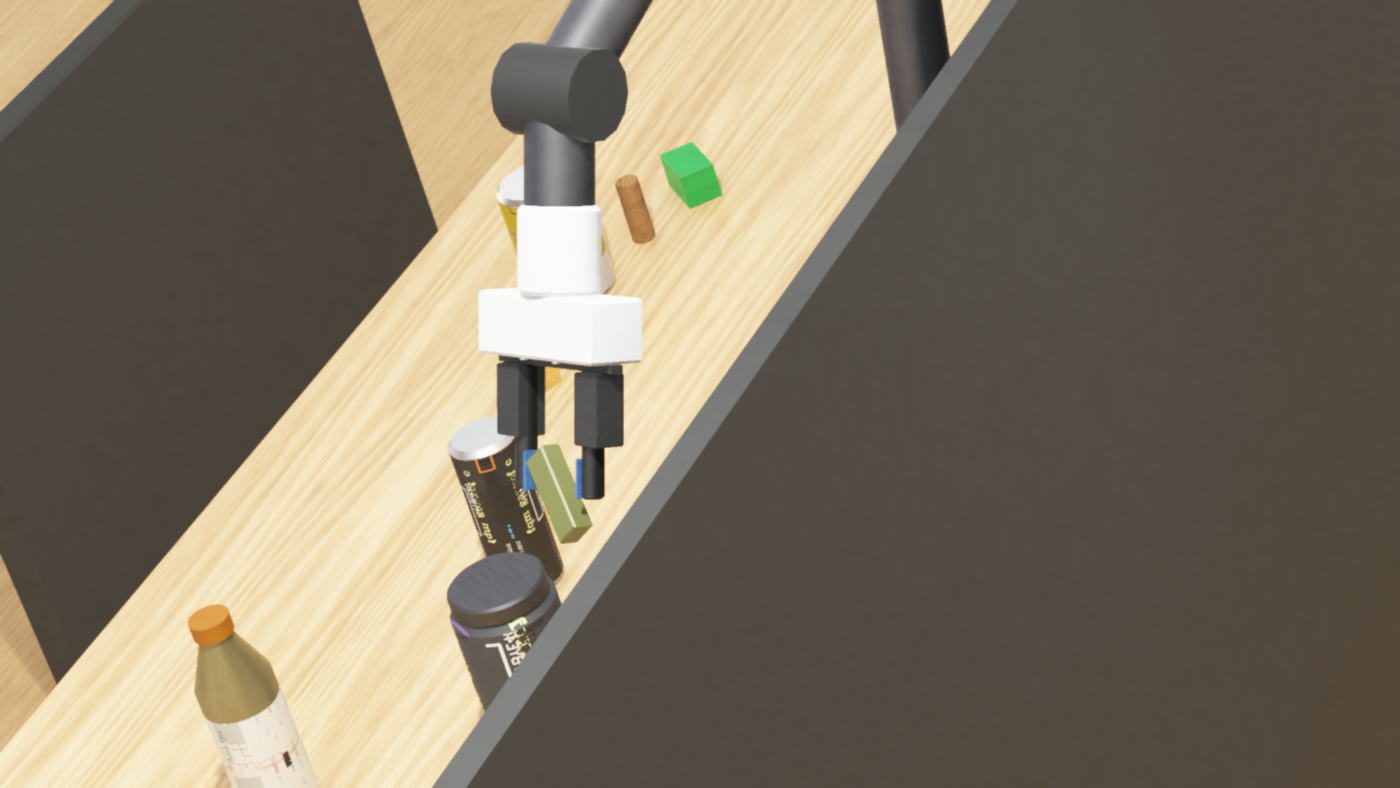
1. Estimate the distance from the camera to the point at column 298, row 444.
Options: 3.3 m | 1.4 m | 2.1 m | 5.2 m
3.3 m
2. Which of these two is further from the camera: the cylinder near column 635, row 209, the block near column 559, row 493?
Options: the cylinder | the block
the cylinder
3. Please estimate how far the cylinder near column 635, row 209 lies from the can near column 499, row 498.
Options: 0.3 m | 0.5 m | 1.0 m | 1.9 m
0.5 m
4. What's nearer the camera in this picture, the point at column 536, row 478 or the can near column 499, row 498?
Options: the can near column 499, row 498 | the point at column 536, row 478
the point at column 536, row 478
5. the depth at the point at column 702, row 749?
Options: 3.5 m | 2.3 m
2.3 m
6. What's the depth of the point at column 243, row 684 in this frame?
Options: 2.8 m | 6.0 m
2.8 m
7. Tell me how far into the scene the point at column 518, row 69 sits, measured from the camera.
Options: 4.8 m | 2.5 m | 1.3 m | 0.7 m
2.5 m
